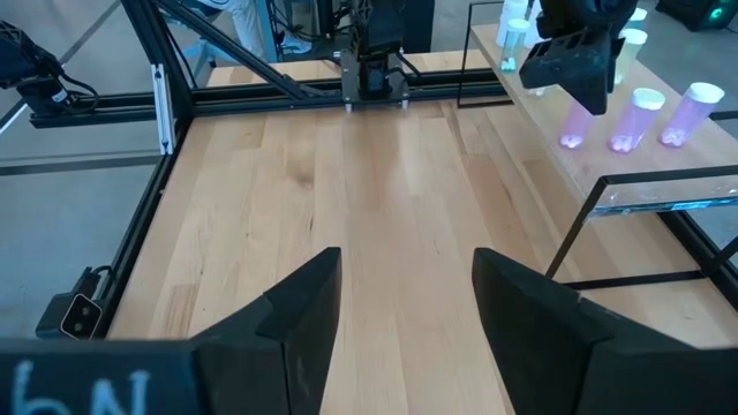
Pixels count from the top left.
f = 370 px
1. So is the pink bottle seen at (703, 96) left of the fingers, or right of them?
right
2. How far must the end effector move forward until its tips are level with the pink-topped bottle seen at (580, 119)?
11.0 in
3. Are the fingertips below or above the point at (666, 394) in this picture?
above
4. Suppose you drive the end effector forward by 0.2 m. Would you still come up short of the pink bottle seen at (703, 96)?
yep
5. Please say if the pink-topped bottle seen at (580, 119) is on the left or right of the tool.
right
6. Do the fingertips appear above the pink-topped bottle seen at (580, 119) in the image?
nope
